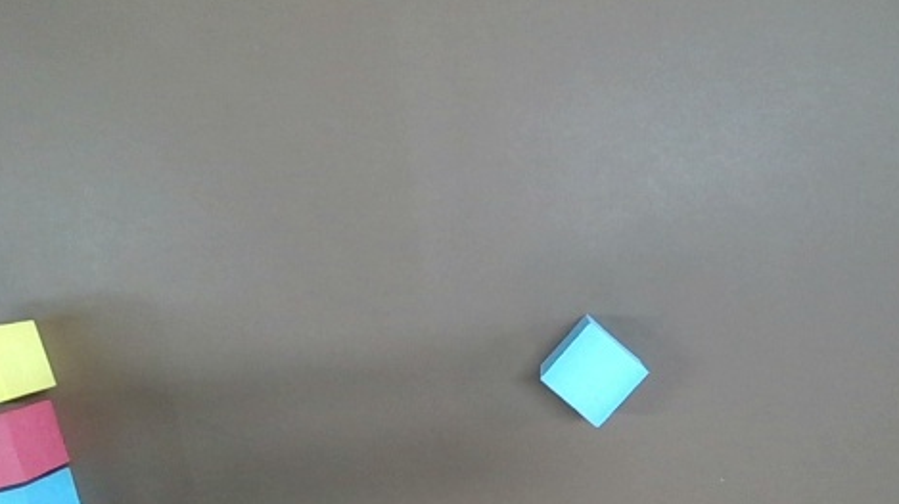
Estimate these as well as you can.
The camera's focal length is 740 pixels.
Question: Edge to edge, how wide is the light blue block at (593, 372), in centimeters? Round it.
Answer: 7 cm

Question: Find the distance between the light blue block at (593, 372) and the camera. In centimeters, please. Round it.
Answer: 57 cm

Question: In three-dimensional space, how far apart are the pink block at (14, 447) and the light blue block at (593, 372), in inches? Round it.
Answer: 19 in

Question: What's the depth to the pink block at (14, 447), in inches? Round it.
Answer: 24 in

